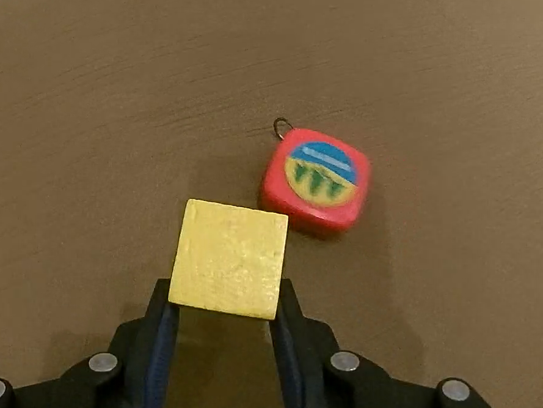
| width of the yellow block at pixel [232, 249] in scene | 0.029 m |
